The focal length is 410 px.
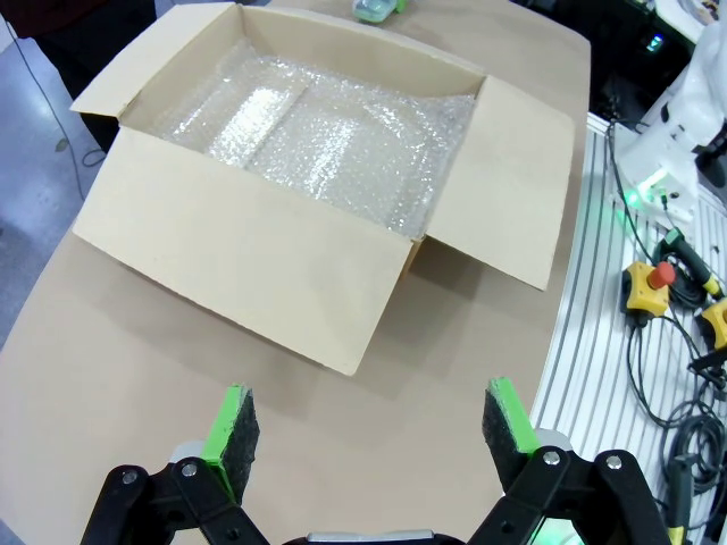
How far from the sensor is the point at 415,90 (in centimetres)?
50.1

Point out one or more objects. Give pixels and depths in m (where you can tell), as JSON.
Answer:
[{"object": "mint case", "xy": [376, 10]}, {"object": "box", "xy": [240, 261], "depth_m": 0.349}]

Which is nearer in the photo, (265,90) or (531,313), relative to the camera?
(531,313)

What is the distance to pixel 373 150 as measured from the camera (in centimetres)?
49.6

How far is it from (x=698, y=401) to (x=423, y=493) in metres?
0.587

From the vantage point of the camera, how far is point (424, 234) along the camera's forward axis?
0.346 m

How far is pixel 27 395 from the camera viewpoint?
34.8 cm

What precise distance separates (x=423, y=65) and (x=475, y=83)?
6.9cm

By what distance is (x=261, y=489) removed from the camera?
352 millimetres

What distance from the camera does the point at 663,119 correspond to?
593 mm

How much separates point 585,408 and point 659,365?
0.190 metres

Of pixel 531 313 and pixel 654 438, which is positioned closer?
pixel 531 313

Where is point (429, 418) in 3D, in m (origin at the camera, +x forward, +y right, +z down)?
(0.393, 0.067, 0.140)

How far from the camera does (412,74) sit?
0.483 meters

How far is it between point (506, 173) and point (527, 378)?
0.220 meters

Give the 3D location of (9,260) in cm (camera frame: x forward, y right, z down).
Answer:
(127.4, -149.2, -7.6)

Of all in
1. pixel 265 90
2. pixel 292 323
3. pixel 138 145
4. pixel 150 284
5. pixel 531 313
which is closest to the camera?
pixel 292 323

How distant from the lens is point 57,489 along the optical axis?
0.316 meters
